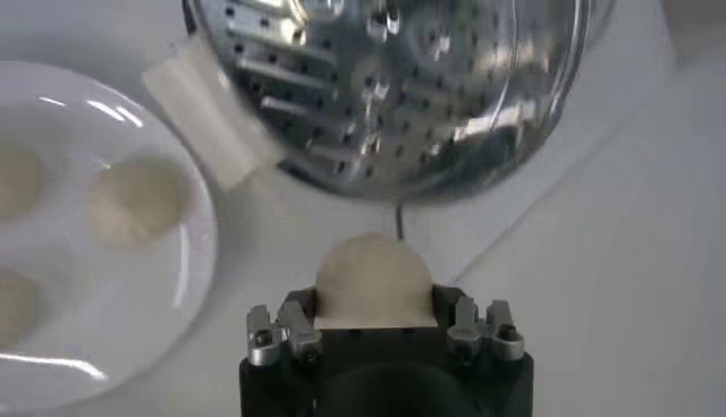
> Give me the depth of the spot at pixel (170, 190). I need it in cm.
About 38 centimetres
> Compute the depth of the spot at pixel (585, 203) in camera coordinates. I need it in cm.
About 63 centimetres
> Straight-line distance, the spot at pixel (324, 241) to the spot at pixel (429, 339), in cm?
About 32 centimetres
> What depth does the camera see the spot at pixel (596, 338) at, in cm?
About 68 centimetres
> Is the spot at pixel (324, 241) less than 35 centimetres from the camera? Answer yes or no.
No
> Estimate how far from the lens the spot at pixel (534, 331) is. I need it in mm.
About 621 millimetres
